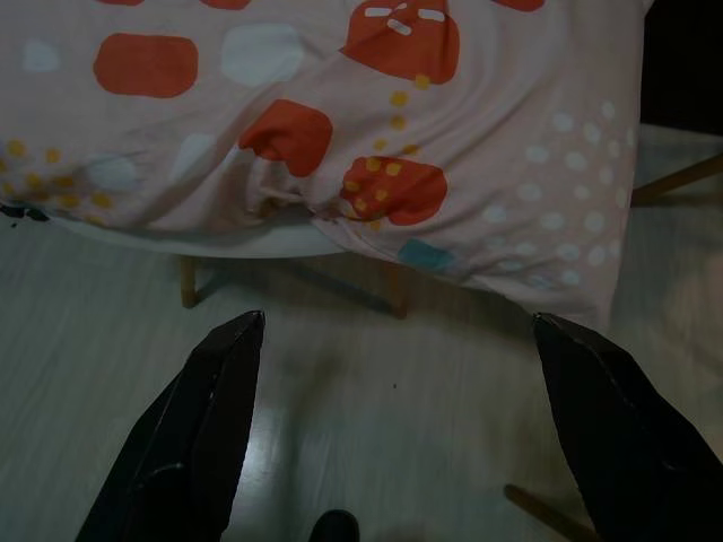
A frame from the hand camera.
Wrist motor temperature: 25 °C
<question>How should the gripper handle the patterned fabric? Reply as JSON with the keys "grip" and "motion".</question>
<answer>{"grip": "pinch a loose fold or an edge of the cloth", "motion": "lift slowly so it doesn't snag or drag other things along"}</answer>
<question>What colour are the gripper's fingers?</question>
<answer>Black</answer>
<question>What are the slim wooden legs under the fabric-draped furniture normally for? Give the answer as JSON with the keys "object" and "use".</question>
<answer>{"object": "wooden legs", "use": "holding the furniture up off the floor"}</answer>
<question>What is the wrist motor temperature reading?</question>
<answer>25 °C</answer>
<question>Is the floor at 374,396 or pixel 80,145 the nearer one?</question>
<answer>The closer one is pixel 80,145.</answer>
<question>closer one? pixel 296,140 / pixel 85,369</question>
<answer>Pixel 296,140.</answer>
<question>How far off is pixel 48,475 from whoever took this picture? (in cm)</question>
<answer>Maybe 71.7 cm.</answer>
